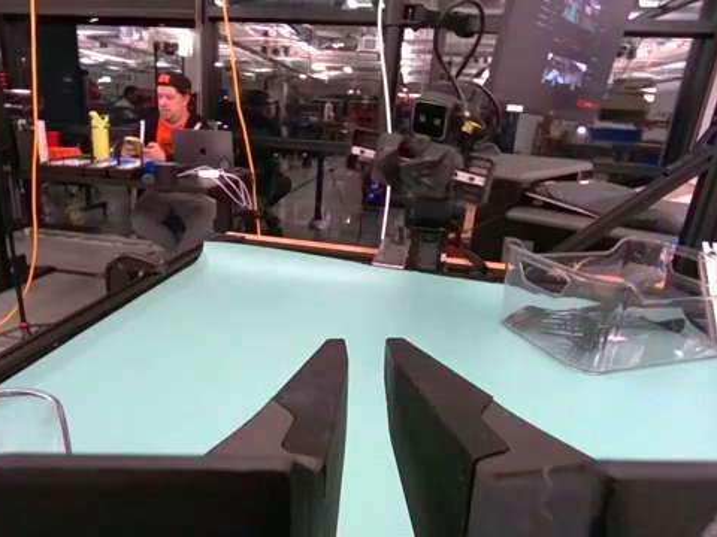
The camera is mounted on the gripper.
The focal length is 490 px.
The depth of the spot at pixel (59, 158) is 223 cm.
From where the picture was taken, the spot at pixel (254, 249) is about 79 cm away.
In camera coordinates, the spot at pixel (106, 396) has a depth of 39 cm.
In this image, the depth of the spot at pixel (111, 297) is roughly 56 cm.
